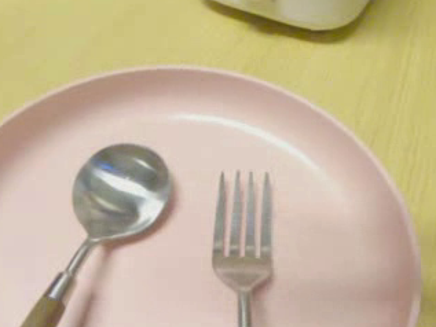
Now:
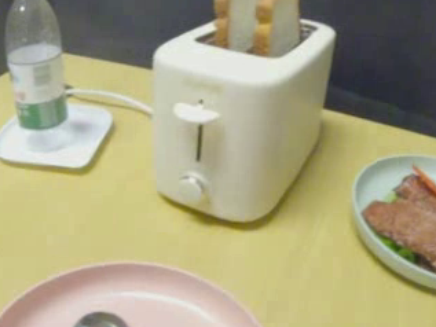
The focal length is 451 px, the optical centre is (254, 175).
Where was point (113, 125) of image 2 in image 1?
out of view
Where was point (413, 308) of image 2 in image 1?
out of view
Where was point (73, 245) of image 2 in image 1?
[84, 61]
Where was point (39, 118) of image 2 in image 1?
out of view
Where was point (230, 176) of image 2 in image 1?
out of view
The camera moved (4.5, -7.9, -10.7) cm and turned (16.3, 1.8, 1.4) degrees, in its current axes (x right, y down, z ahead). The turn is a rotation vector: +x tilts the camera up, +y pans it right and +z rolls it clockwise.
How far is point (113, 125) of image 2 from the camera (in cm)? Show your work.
Same point in image 1: out of view, so can't triangulate
Depth by eye ≈ 57.9 cm
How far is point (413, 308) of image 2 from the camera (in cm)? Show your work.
Same point in image 1: out of view, so can't triangulate
Depth by eye ≈ 37.1 cm
